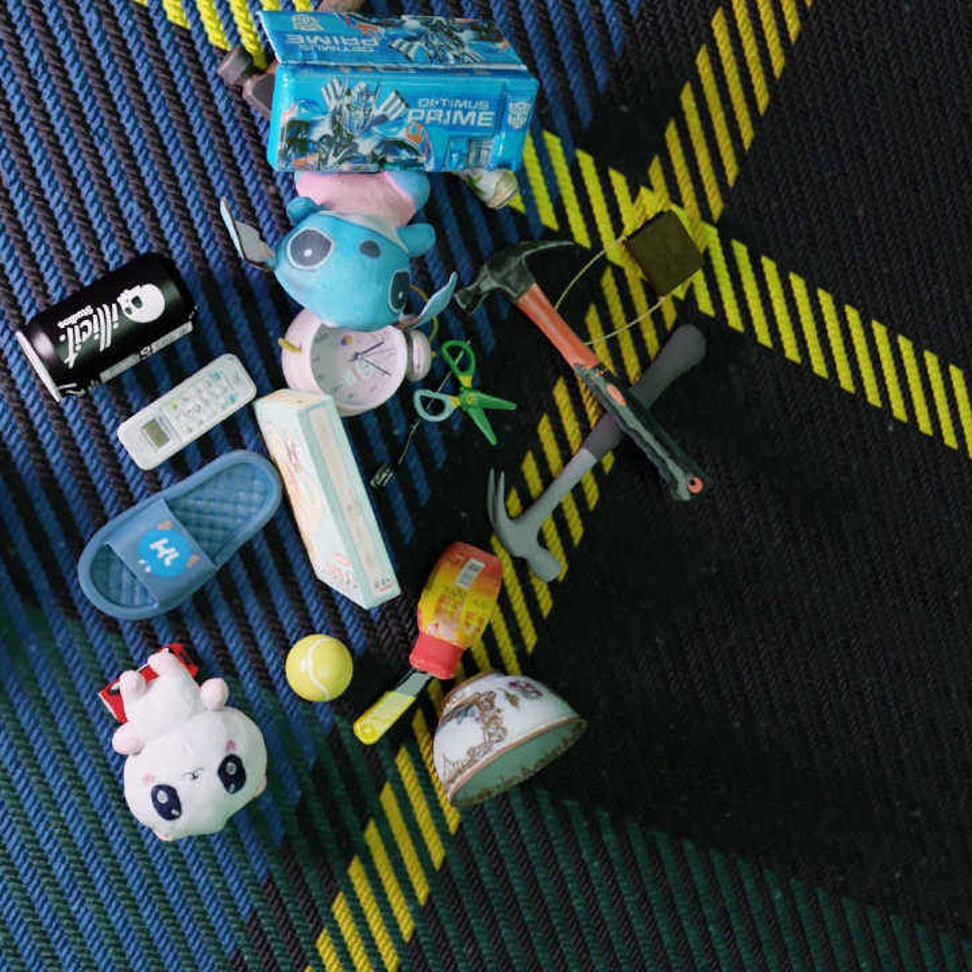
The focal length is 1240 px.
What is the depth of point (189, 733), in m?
1.107
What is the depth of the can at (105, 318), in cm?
109.8
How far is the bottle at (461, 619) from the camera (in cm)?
124.8
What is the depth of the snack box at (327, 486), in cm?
114.9
